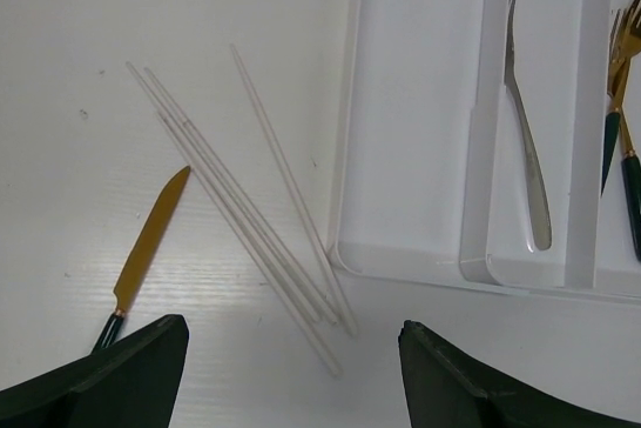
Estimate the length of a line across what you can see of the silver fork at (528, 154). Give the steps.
Physical size ≈ 17.8 cm
Opposite edges: (508, 17), (542, 249)
Apparent size = √((542 - 508)² + (249 - 17)²) = 234 px
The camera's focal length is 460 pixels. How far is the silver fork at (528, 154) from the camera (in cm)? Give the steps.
Distance from the camera = focal length × physical size / apparent size = 460 × 17.8 / 234 = 35.0 cm
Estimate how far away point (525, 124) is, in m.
0.345
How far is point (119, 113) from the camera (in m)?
0.331
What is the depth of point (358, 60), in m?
0.343
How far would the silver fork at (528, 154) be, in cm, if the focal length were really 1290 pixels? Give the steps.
Distance from the camera = focal length × physical size / apparent size = 1290 × 17.8 / 234 = 98.1 cm
